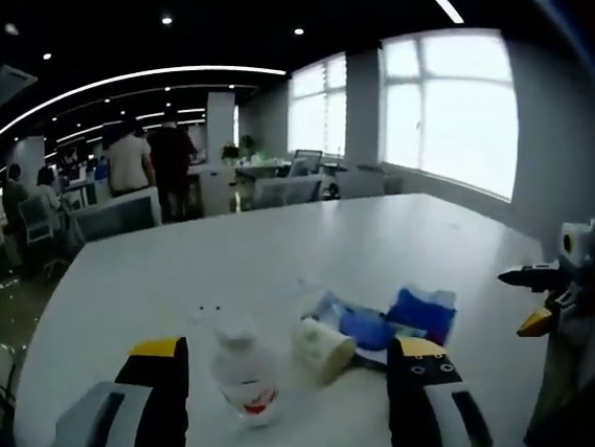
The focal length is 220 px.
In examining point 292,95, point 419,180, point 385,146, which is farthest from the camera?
point 292,95

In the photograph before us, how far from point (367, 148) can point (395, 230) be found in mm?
2329

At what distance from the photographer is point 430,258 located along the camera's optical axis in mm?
561

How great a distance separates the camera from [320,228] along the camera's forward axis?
777 millimetres

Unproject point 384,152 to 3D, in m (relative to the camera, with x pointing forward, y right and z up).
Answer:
(2.627, 1.118, 0.931)

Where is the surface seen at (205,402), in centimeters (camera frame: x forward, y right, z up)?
(21.2, -12.9, -24.4)

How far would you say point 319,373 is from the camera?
260 millimetres

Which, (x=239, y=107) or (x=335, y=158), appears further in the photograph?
(x=239, y=107)

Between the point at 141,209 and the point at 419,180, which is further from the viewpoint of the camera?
the point at 419,180

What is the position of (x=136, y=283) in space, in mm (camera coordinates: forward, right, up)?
(457, -425, -151)

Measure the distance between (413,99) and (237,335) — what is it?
281.2 cm

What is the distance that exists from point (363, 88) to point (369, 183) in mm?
1901

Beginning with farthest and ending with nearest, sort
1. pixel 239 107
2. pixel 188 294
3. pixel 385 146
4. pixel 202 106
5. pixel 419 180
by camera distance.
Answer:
pixel 239 107, pixel 202 106, pixel 385 146, pixel 419 180, pixel 188 294

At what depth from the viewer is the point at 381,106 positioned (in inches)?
94.51

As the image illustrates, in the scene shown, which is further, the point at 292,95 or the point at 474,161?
the point at 292,95

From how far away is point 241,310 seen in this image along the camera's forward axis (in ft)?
1.31

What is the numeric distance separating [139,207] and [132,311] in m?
0.60

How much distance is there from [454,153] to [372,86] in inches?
54.55

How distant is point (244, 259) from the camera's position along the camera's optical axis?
58.5cm

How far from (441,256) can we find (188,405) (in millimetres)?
707

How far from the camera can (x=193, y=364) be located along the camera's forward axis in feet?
0.89

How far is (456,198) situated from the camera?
1.79m

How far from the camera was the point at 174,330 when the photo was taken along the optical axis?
33.5 cm
